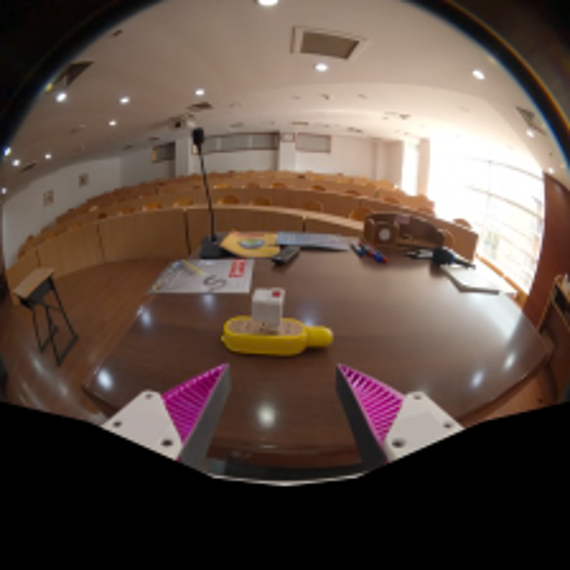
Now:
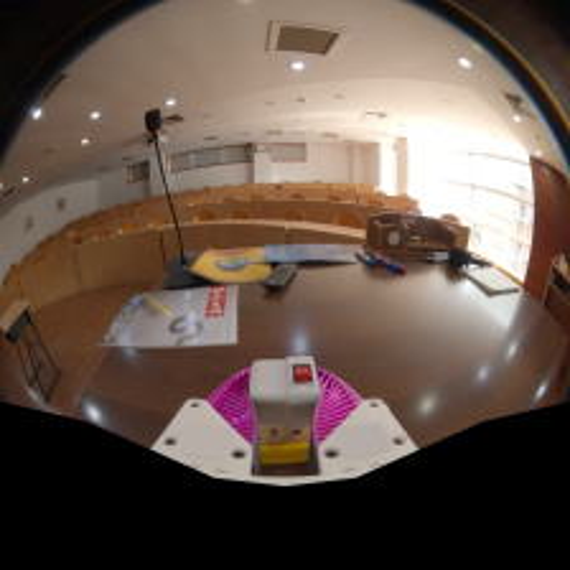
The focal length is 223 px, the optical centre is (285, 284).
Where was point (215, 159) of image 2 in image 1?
[241, 143]
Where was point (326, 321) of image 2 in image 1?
[311, 286]
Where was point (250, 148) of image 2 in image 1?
[276, 137]
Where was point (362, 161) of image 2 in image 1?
[385, 158]
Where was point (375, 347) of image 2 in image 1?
[339, 304]
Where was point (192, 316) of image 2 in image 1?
[219, 276]
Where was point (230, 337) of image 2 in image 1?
[245, 289]
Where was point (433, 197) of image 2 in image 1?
[451, 201]
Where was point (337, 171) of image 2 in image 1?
[360, 166]
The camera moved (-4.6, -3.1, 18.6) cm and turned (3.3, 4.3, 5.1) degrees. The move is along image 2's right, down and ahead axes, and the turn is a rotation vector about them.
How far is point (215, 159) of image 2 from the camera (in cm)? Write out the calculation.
Match in image 1: (241, 143)
Lens distortion: too large to triangulate
Estimated depth ≈ 602.2 cm
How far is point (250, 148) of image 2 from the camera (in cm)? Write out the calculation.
Match in image 1: (276, 137)
Lens distortion: too large to triangulate
Estimated depth ≈ 604.0 cm
